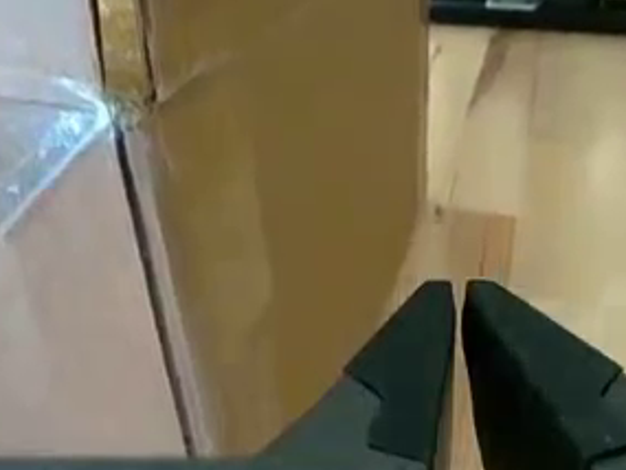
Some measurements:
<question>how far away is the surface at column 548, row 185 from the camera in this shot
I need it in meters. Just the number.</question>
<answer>0.399</answer>
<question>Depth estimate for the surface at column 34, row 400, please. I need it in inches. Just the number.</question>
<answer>7.3</answer>
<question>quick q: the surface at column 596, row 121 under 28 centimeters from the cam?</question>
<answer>no</answer>
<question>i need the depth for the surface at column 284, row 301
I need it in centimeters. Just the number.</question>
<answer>20.8</answer>
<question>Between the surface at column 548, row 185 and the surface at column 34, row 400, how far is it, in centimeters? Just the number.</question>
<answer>30.3</answer>
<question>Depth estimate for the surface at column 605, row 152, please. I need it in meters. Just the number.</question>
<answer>0.427</answer>
